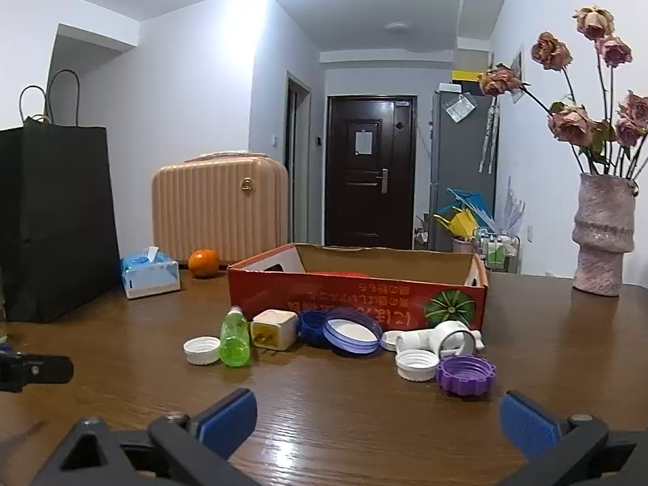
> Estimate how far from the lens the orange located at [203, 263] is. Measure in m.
0.707m
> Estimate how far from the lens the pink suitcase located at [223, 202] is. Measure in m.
0.746m
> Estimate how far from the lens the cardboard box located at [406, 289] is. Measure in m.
0.443m
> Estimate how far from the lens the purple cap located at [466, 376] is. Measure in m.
0.331m
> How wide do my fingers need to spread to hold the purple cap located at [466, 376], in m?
0.053m
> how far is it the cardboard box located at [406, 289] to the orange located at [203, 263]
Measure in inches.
18.3in
